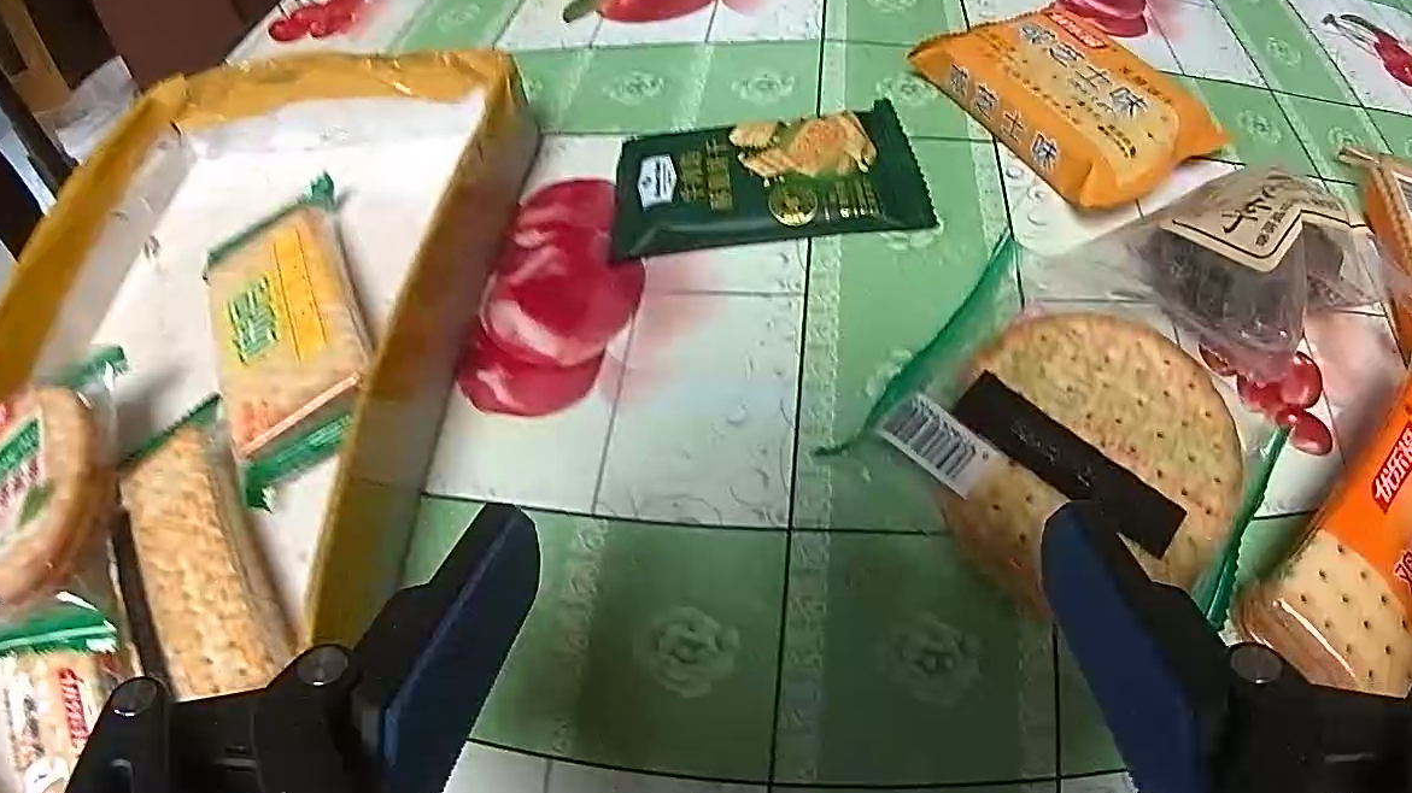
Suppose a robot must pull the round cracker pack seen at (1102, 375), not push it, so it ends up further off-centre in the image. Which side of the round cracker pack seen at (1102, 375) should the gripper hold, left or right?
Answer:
right
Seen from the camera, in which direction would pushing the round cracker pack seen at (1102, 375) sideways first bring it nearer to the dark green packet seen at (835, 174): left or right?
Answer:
left
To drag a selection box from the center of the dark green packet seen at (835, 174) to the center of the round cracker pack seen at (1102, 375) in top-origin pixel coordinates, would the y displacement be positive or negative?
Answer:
positive
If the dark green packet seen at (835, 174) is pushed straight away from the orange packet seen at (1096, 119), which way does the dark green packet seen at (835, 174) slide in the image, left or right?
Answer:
left
